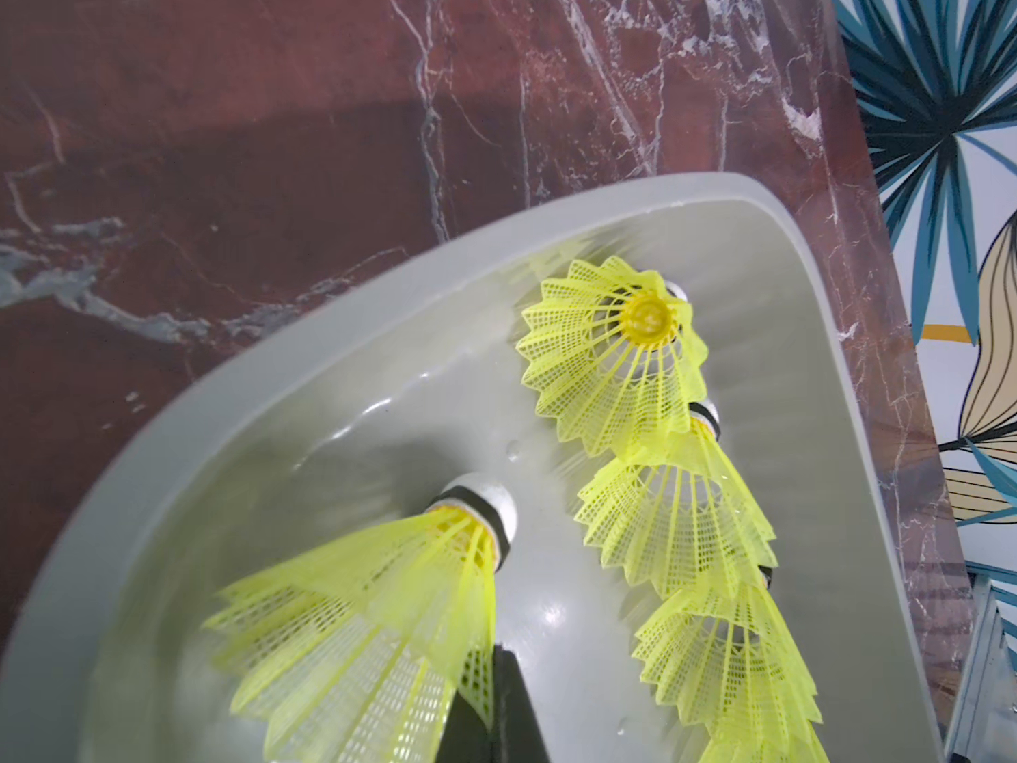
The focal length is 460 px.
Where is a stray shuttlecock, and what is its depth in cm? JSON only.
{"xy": [674, 519], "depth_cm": 17.9}
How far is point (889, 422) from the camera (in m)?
0.396
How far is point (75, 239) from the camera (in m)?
0.107
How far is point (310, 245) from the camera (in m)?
0.136
